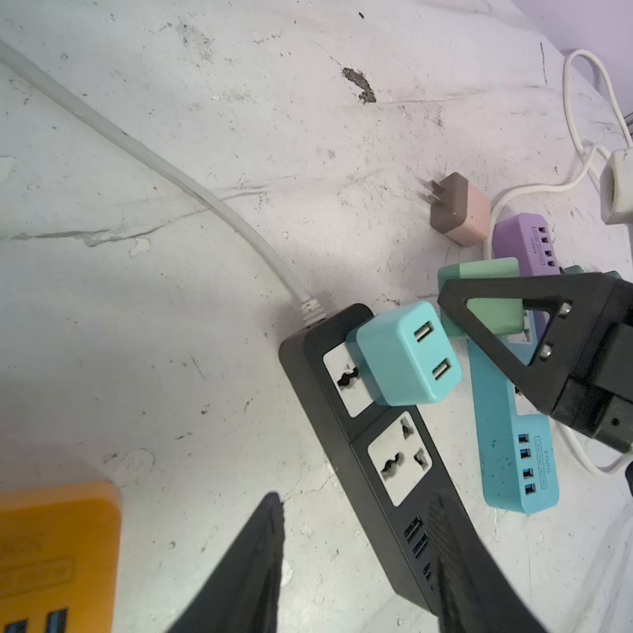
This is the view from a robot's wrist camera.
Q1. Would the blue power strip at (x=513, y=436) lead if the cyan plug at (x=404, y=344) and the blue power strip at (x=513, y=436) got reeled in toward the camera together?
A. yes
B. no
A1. B.

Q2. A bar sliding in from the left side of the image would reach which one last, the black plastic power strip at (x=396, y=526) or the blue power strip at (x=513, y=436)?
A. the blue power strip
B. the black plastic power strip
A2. A.

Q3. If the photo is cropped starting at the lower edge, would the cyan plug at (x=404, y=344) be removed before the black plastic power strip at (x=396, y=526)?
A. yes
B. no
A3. B.

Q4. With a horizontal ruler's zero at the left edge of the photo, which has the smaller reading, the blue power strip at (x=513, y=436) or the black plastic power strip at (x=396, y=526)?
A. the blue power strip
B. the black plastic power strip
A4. B.

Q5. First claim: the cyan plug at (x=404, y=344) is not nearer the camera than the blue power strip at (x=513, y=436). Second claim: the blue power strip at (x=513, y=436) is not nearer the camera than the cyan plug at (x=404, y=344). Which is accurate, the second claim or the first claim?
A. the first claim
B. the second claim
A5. B.

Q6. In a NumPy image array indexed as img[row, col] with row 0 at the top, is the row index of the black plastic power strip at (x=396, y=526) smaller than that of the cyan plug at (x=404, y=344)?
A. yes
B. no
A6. B.

